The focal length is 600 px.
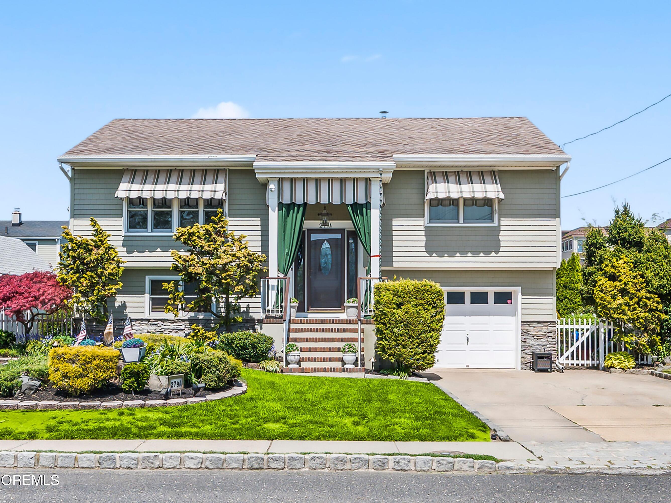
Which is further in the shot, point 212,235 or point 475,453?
point 212,235

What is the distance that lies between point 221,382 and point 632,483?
615 centimetres

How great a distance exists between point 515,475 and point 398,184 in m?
10.3

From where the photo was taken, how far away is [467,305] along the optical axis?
52.8 ft

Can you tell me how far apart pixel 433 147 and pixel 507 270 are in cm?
382

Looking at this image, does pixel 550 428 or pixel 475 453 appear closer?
pixel 475 453

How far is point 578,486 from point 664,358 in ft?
34.7

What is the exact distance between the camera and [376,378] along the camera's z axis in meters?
12.3

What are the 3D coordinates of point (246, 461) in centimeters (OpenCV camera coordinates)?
(-97, 229, 654)

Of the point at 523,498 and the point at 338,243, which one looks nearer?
the point at 523,498

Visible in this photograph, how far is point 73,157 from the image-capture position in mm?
15284

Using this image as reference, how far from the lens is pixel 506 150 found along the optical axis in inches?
627

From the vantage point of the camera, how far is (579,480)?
6.32m

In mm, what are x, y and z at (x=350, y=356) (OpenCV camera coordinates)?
(327, 2257, 13020)

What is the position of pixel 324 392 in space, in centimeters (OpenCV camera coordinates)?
(-20, 244, 1046)

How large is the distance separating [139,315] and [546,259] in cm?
1067

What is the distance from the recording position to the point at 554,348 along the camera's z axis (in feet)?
52.3

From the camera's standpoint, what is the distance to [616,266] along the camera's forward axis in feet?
48.7

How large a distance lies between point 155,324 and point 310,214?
16.4 feet

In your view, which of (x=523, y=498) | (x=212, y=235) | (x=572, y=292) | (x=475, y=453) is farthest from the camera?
(x=572, y=292)

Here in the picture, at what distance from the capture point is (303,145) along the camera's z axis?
653 inches

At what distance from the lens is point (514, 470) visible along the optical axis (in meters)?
6.55

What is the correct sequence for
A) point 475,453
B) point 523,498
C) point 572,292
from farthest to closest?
1. point 572,292
2. point 475,453
3. point 523,498
